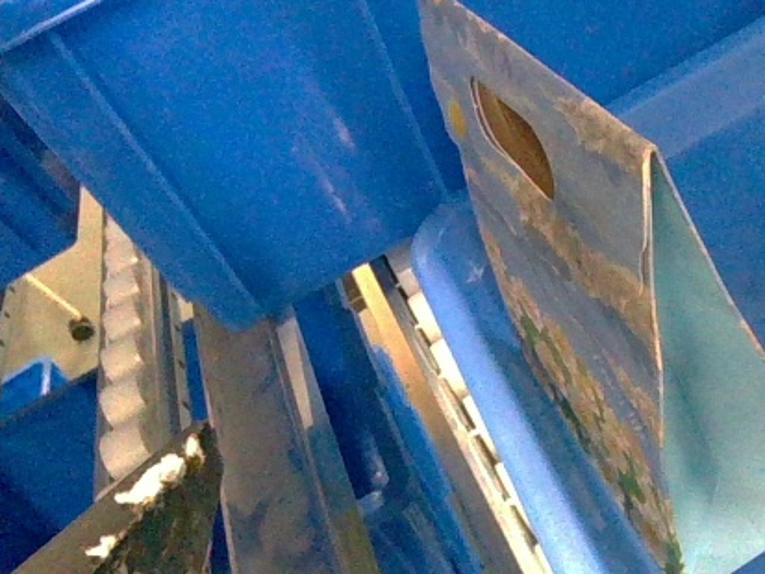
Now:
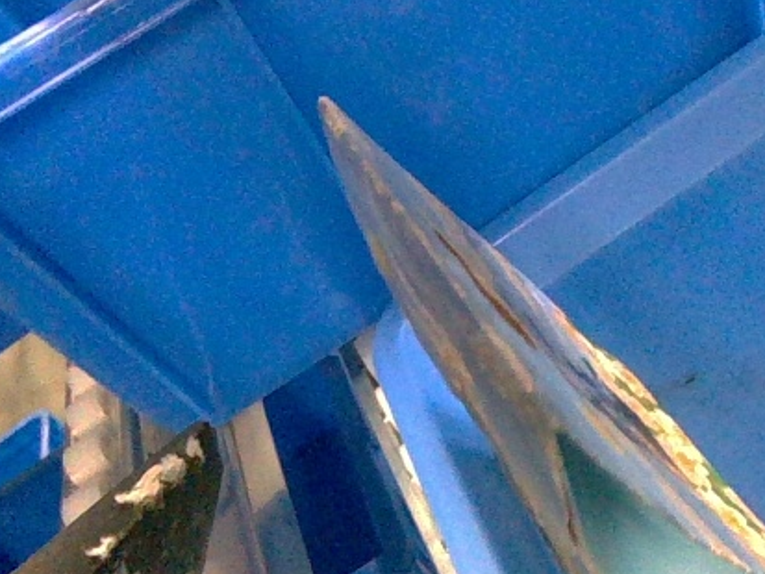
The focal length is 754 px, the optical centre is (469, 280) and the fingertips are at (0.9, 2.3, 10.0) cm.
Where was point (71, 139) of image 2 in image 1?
[177, 20]
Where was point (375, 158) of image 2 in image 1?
[468, 28]
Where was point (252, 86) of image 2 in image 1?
out of view
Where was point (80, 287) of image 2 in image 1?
[162, 165]
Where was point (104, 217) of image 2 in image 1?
[194, 99]
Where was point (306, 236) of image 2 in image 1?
[355, 148]
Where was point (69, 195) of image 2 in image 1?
[167, 74]
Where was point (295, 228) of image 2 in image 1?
[349, 139]
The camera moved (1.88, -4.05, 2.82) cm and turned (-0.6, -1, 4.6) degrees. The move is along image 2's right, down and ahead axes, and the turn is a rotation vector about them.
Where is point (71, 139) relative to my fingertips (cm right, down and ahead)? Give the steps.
In image 1: (177, 20)
Lens distortion: small
Without the rotation = (177, 20) rotated by (0.6, 1, -4.6) degrees = (171, 37)
Shift in y = 37 - 139 = -102 px
Pixels from centre = 37 - 280 = -243 px
Depth = (focal length · move down - pixels from centre · move ahead) / shift = (754 · (-4.05) - (-243) · 2.82) / (-102) = (-3053.7 - (-685.26)) / (-102) = -2368.44 / (-102) = 23.2 cm
Right of the camera = (x - centre x) · depth / focal length = (71 - 469) · 23.2 / 754 = -12.2 cm
Down from the camera = (y - centre y) · depth / focal length = (139 - 280) · 23.2 / 754 = -4.3 cm
From the fingertips = (right, down, depth) - fingertips = (-12.2, -4.3, 23.2) - (0.9, 2.3, 10.0) = (-13.1, -6.6, 13.2) cm
Between the fingers? no
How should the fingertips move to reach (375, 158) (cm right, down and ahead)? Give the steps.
In image 1: (468, 28)
Lens distortion: small
Without the rotation = (468, 28) rotated by (0.6, 1, -4.6) degrees = (461, 20)
Shift in y = 20 - 158 = -138 px
Pixels from centre = 20 - 280 = -260 px
Depth = (focal length · move down - pixels from centre · move ahead) / shift = (754 · (-4.05) - (-260) · 2.82) / (-138) = (-3053.7 - (-733.2)) / (-138) = -2320.5 / (-138) = 16.8 cm
Right of the camera = (x - centre x) · depth / focal length = (375 - 469) · 16.8 / 754 = -2.1 cm
Down from the camera = (y - centre y) · depth / focal length = (158 - 280) · 16.8 / 754 = -2.7 cm
From the fingertips = (right, down, depth) - fingertips = (-2.1, -2.7, 16.8) - (0.9, 2.3, 10.0) = (-3.0, -5.0, 6.8) cm
Between the fingers? no
